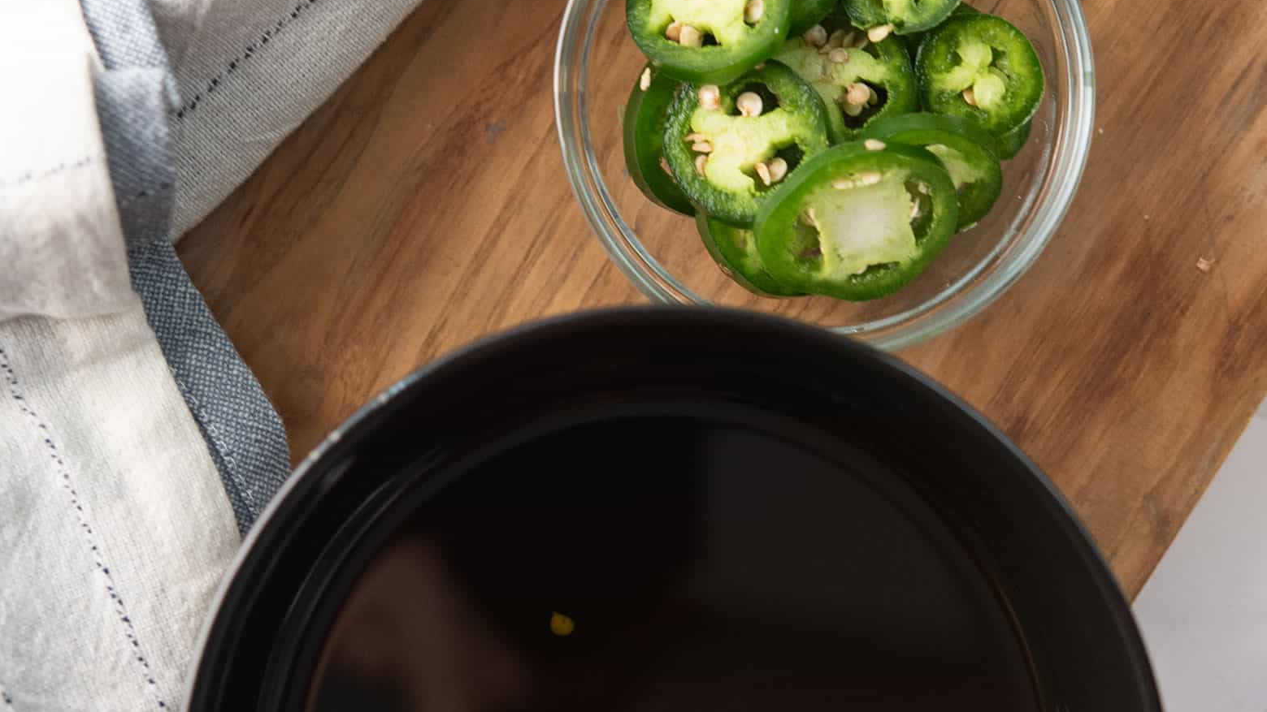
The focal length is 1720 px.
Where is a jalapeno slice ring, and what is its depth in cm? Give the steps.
Position in the image: (857, 220)
Opposite edges: (760, 256), (952, 188)
Span in the image = sqrt((952 - 760)^2 + (256 - 188)^2) = 204 px
Physical span: about 3.1 cm
Depth = focal length * physical span / span in the image = 1720 * 3.1 / 204 = 26.1 cm
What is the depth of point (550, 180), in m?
0.286
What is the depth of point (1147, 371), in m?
0.286
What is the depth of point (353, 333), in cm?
28.5
